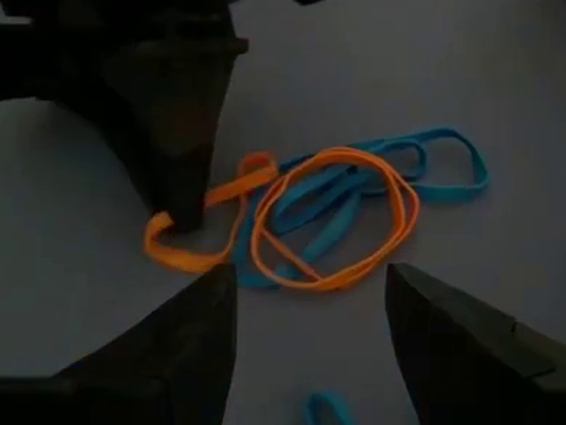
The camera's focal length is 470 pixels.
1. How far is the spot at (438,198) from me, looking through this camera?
about 20.3 cm
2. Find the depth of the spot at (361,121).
about 23.2 cm
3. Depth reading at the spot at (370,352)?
about 17.1 cm
